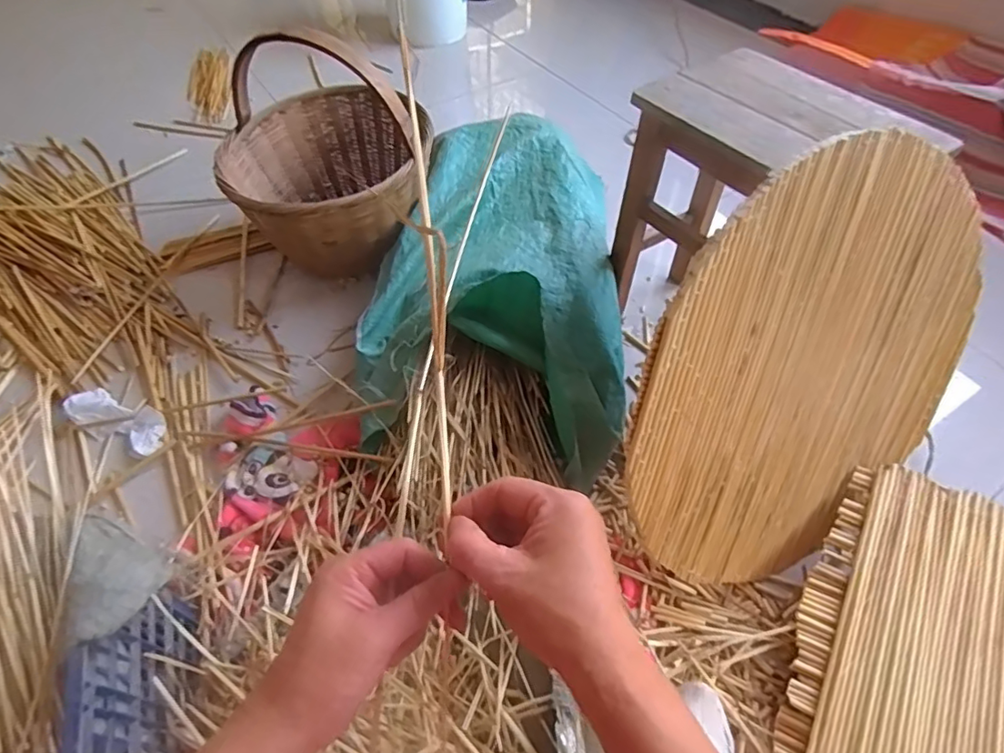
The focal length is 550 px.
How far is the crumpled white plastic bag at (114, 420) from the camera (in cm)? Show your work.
Edges: (66, 398), (162, 444)
Actual size ≈ 18.7 cm
Apparent size = sqrt((162 - 66)^2 + (444 - 398)^2) = 106 px
Distance from the camera = focal length * actual size / apparent size = 550 * 18.7 / 106 = 97.0 cm
